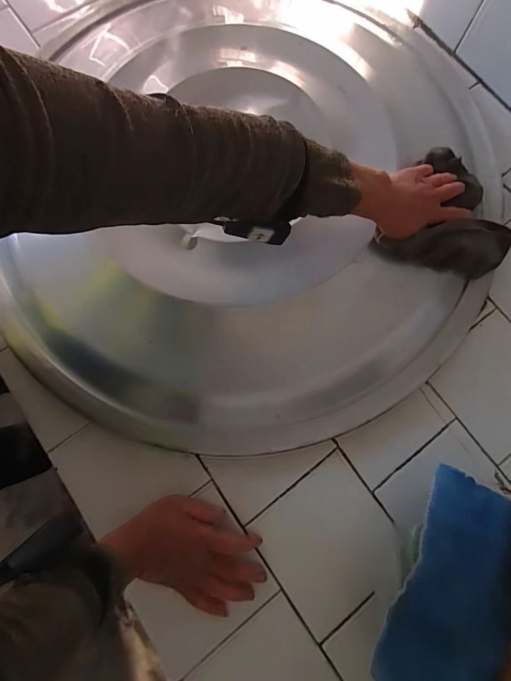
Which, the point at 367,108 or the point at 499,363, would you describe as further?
the point at 499,363

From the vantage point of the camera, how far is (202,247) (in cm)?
45.2

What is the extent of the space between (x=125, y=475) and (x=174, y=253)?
0.937 ft

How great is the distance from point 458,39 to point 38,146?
69.6 centimetres

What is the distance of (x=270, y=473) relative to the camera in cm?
46.9

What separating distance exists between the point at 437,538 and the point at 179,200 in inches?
16.28

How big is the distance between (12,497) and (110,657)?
1.625 feet

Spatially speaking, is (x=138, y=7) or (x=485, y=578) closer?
(x=485, y=578)

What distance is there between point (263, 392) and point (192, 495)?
0.154 m

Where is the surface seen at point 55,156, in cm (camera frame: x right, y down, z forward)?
(-10.0, -9.3, 17.8)

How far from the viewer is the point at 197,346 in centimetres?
44.9

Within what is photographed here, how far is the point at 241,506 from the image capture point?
0.478 metres

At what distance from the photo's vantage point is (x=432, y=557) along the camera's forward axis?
0.383 m

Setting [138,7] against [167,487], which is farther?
[138,7]

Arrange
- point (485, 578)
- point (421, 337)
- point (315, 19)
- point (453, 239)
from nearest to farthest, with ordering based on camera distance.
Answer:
point (485, 578) → point (453, 239) → point (421, 337) → point (315, 19)

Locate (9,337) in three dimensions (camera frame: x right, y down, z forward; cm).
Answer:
(-32.1, -1.0, 50.2)

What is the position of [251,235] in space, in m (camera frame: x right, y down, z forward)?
(-0.003, -0.108, 0.352)

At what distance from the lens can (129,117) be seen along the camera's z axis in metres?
0.195

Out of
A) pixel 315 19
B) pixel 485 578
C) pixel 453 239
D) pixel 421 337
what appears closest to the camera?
pixel 485 578

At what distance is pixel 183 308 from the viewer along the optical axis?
0.446 meters

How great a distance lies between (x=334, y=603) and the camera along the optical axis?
46.1 cm

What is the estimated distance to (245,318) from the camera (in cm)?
44.2

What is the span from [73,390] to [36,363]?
6.3cm
